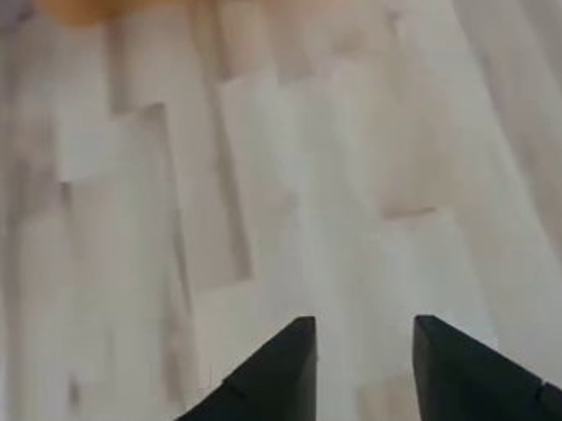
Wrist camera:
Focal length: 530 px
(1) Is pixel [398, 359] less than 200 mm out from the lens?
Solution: No.
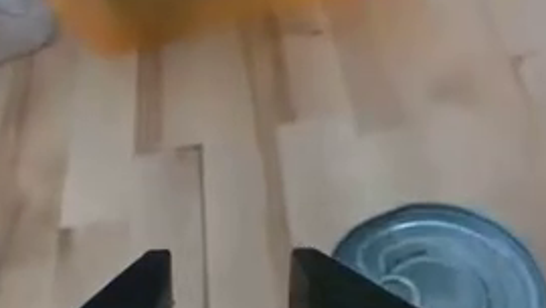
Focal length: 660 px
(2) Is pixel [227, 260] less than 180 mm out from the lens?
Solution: No.
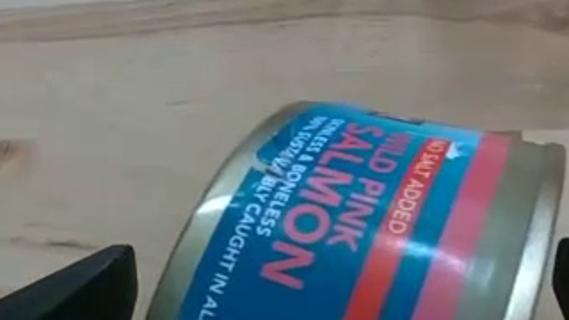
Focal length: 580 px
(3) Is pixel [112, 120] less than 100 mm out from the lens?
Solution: No.
